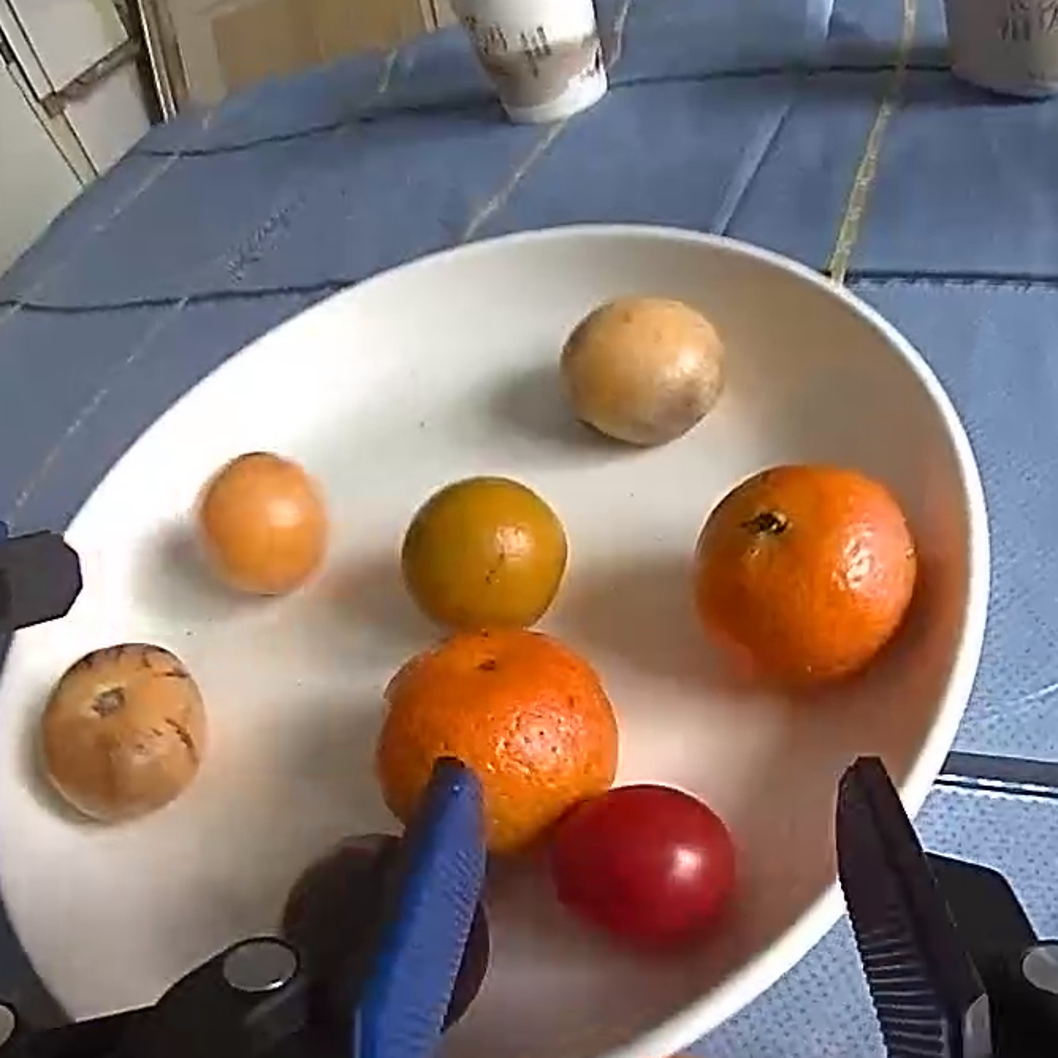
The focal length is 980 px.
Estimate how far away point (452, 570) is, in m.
0.209
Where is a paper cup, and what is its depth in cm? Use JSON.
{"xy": [531, 24], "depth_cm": 39.9}
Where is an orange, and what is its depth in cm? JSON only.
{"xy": [499, 737], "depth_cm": 16.7}
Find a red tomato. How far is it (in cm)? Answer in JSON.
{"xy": [643, 863], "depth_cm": 15.5}
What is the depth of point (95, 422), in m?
0.370
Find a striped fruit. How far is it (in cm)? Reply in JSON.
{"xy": [122, 734], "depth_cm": 19.8}
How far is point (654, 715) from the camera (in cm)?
20.9
